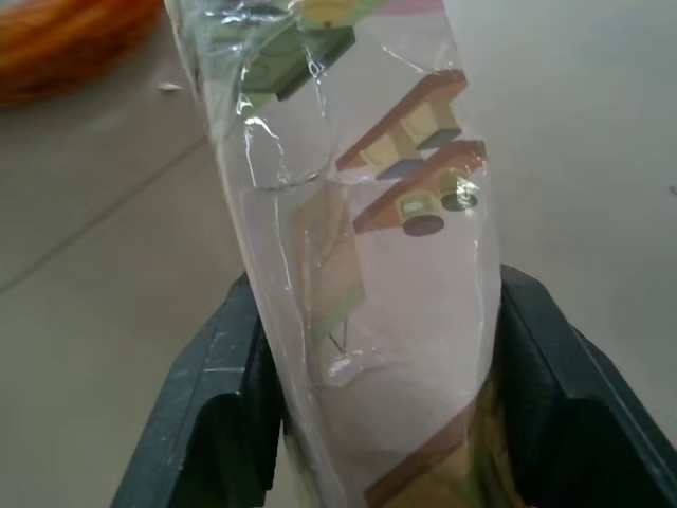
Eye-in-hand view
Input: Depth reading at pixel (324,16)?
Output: Approximately 3 in.
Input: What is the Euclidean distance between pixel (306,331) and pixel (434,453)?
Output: I get 1 in.
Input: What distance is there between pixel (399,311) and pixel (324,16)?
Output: Around 2 in, point to point.
